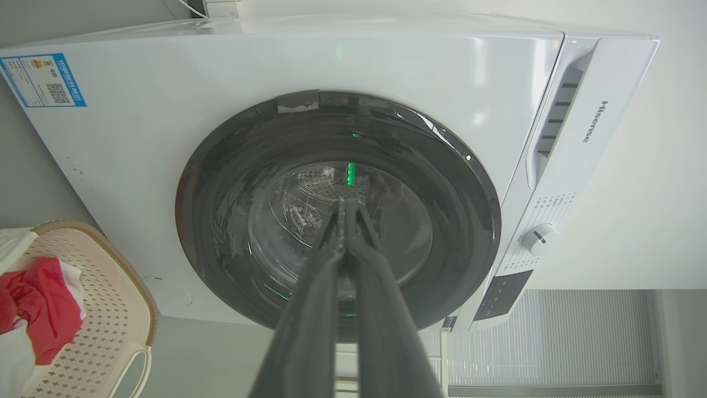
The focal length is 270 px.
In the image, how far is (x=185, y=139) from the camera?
1.206ft

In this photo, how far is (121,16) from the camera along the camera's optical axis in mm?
586

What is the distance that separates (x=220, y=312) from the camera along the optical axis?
0.622 metres

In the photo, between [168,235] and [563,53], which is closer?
[563,53]

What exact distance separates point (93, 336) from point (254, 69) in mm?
540

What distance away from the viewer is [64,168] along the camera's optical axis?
0.422 m

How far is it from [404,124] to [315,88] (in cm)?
11.1

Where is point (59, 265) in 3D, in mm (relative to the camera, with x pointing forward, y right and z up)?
(391, -449, -117)

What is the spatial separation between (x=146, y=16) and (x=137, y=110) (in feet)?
1.706

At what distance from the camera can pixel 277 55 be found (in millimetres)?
301

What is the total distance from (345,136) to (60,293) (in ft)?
1.663

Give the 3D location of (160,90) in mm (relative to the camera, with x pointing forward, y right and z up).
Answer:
(334, -241, 125)

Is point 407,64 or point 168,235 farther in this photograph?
point 168,235

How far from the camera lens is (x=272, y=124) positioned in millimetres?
317

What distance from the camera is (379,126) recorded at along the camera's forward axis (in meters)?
0.310

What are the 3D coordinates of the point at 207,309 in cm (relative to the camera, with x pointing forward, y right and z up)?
(62.0, -33.4, -27.8)

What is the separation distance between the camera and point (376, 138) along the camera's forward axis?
1.065ft

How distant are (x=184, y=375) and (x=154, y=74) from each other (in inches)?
30.87

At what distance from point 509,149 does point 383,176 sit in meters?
0.169

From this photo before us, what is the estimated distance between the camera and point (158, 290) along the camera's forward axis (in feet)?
1.942
